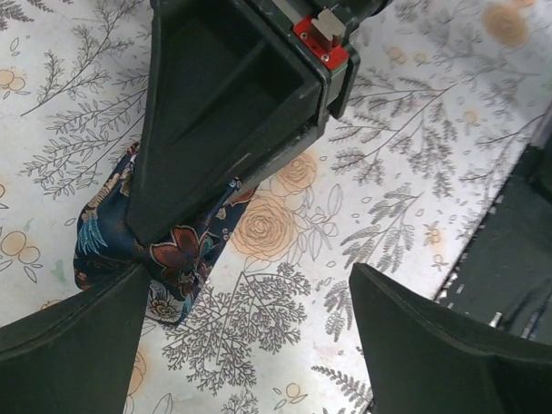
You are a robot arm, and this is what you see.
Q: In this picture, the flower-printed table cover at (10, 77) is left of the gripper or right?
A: Confirmed: left.
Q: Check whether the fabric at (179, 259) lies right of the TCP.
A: no
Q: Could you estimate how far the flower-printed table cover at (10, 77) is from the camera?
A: It's 0.22 meters away.
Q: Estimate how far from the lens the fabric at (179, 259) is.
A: I'd say 0.14 meters.
